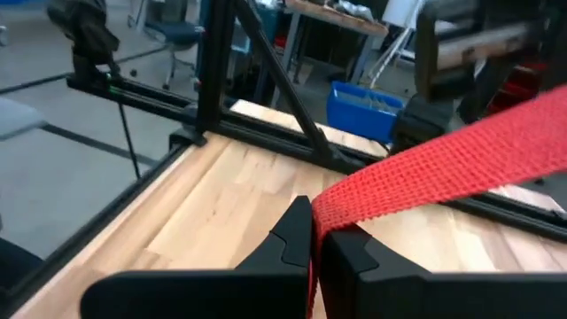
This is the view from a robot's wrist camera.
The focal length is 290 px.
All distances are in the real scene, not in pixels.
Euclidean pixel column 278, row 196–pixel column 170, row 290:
0.391 meters
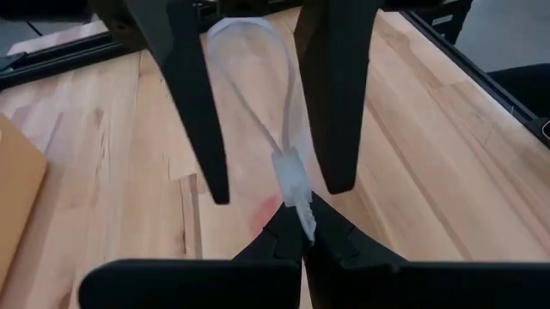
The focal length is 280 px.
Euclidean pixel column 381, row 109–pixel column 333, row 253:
0.321 meters
